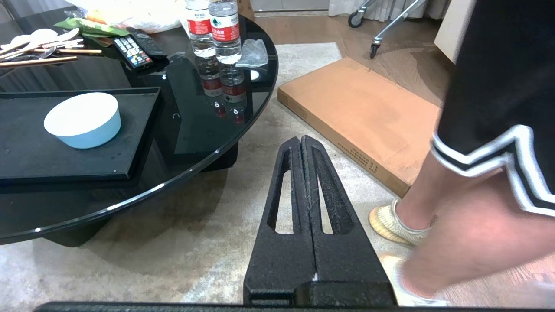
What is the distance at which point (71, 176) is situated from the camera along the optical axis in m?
0.456

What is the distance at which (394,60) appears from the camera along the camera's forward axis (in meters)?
1.539

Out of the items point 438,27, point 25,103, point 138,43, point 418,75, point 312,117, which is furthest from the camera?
point 438,27

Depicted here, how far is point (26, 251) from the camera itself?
815 millimetres

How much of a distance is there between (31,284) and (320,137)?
1.012m

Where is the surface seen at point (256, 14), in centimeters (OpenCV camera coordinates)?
(-13.4, -99.2, 191.4)

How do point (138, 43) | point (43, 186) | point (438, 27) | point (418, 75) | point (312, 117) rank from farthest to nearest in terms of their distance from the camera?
point (438, 27) → point (418, 75) → point (312, 117) → point (138, 43) → point (43, 186)

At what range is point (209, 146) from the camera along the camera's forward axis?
0.526 metres

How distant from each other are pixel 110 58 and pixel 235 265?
655mm

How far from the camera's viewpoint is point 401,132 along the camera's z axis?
1053 millimetres

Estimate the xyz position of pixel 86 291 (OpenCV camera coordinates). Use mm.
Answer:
(-506, 358, 742)

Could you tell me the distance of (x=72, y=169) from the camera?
0.466 metres

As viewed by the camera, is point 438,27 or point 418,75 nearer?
point 418,75

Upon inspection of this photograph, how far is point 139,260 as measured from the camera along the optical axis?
2.621 feet

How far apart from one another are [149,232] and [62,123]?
1.491 ft

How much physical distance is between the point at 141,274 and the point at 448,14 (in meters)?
1.691

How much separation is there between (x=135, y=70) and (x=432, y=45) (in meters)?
1.679

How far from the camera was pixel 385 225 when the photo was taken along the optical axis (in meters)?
0.810

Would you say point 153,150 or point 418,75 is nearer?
point 153,150

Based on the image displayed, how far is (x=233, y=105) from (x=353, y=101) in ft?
2.354

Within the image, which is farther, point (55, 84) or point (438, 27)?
point (438, 27)

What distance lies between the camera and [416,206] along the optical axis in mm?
730

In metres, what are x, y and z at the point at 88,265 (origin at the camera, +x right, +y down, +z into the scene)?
(-0.532, 0.308, 0.787)
